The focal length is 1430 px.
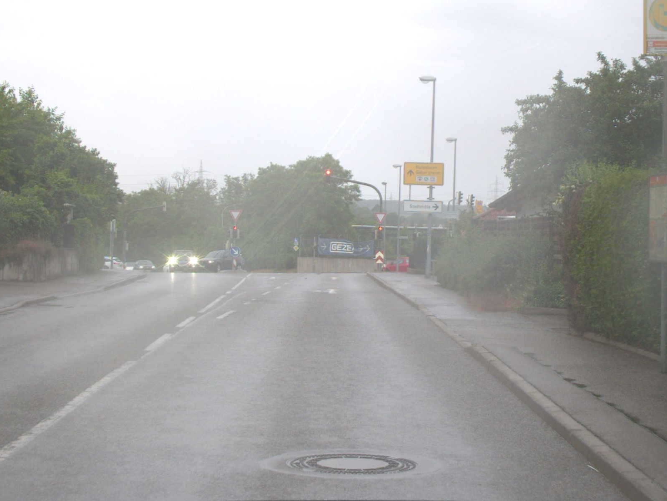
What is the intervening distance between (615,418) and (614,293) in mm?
6807

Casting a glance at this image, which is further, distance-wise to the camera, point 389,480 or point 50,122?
point 50,122

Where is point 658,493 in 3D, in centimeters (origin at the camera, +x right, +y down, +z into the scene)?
(179, 133, 787)

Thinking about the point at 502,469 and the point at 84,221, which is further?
the point at 84,221

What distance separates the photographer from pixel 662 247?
14.4 meters

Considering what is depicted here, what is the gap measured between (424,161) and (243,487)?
4857 centimetres

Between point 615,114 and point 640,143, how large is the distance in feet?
7.37

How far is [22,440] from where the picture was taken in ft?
33.6

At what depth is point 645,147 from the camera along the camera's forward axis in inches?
955

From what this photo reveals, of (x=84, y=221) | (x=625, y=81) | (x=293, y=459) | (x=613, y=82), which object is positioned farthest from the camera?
(x=84, y=221)

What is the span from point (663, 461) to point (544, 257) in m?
19.3

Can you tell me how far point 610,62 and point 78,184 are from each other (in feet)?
99.4

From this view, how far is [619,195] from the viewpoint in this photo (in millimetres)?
17030

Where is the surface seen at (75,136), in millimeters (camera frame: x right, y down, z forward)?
(-13687, -5983, 75674)

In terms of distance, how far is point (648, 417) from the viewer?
34.7ft

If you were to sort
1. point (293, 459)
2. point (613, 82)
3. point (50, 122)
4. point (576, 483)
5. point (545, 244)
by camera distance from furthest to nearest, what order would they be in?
point (50, 122), point (545, 244), point (613, 82), point (293, 459), point (576, 483)

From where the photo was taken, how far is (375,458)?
9.50 m

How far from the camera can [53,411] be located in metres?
11.8

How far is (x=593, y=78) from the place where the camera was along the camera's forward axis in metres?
27.6

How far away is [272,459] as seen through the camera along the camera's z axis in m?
9.39

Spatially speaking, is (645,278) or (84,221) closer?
(645,278)

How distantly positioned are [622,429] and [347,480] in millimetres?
2303

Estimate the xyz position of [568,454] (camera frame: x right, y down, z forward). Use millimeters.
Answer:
(1595, 1372, 9676)
